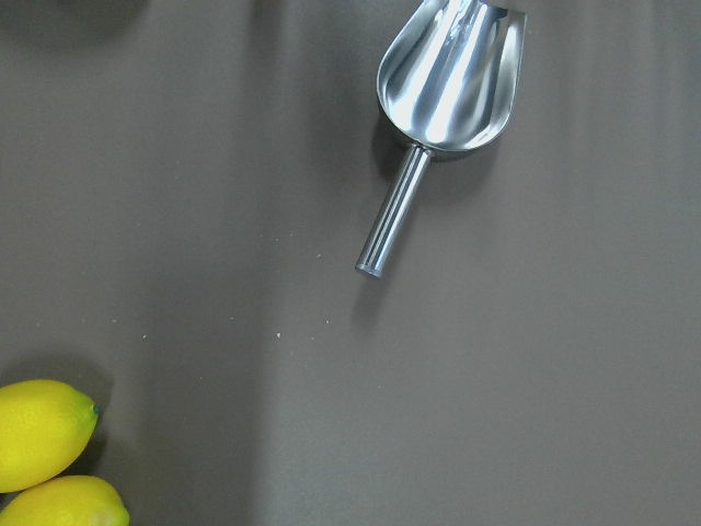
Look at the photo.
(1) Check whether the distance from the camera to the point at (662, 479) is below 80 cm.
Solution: yes
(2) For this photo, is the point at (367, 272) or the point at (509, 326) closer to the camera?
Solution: The point at (367, 272) is in front.
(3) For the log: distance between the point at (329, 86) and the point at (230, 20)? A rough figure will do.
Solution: 9 cm
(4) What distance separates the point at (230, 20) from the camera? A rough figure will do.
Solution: The depth is 39 cm.
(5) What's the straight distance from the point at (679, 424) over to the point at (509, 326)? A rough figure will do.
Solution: I get 15 cm.
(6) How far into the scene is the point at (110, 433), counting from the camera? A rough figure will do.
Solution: 37 cm or so.
